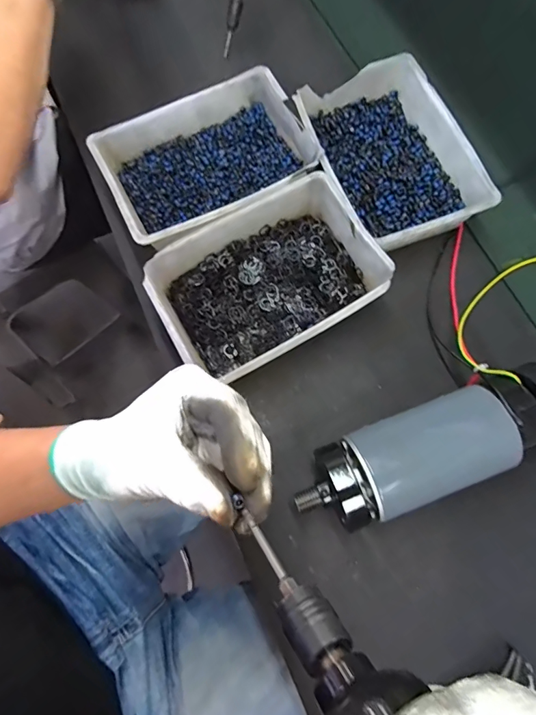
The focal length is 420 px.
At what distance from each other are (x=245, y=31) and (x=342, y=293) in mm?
372

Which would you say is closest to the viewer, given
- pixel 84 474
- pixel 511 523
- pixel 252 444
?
pixel 252 444

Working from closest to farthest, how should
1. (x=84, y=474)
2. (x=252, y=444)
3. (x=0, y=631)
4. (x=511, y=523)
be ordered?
(x=252, y=444)
(x=84, y=474)
(x=0, y=631)
(x=511, y=523)

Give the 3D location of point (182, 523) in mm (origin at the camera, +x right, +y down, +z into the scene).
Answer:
(-109, 214, 541)

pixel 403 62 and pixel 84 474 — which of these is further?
pixel 403 62

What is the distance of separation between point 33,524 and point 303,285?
38.5 centimetres

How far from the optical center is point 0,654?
29.6 cm

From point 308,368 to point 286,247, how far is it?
0.407ft

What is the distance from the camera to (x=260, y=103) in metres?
0.478

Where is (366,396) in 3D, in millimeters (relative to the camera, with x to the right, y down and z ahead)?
(93, 37, 399)

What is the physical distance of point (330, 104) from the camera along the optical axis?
1.571 feet

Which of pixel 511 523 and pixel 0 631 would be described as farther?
pixel 511 523

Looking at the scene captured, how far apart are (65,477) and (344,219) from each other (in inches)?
12.62

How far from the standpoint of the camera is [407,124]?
0.481m

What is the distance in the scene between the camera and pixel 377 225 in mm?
443

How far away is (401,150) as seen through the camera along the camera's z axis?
0.468 m

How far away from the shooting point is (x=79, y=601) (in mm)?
427

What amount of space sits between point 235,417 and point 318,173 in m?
0.299

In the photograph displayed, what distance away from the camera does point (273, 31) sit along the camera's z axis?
535 millimetres

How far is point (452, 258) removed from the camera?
0.437 m

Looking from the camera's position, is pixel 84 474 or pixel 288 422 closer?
pixel 84 474

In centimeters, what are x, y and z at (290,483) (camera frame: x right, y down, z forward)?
(2.0, 11.2, 37.4)

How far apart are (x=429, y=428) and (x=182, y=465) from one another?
8.05 inches
